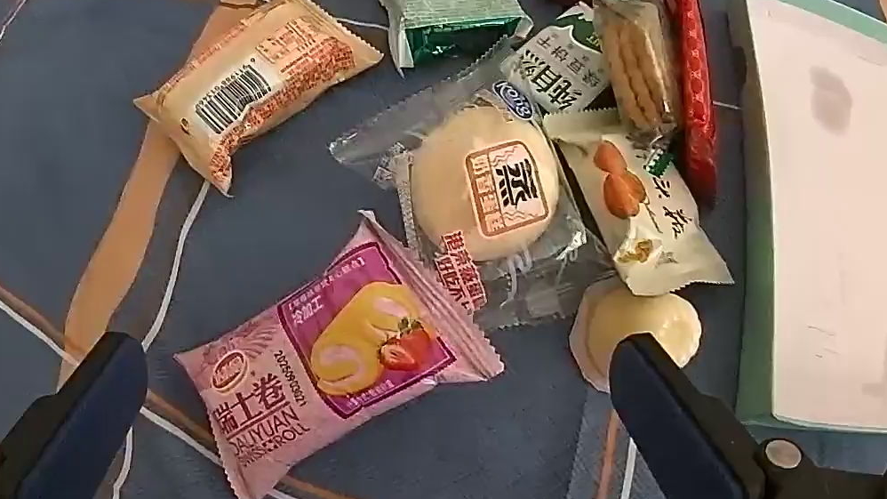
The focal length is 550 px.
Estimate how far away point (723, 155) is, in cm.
22.1
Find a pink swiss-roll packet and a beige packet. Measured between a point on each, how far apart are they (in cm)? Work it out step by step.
Pink swiss-roll packet: at (371, 334), depth ≈ 16.0 cm
Beige packet: at (287, 52), depth ≈ 23.3 cm
Gap across the image ≈ 10.9 cm
Depth gap = 23.3 - 16.0 = 7.3 cm
Straight-line distance = √(gap across the image² + depth gap²) = √(10.9² + 7.3²) = 13.1 cm
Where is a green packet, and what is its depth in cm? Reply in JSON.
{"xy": [450, 4], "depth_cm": 24.6}
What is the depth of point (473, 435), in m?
0.18
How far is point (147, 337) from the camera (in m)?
0.21
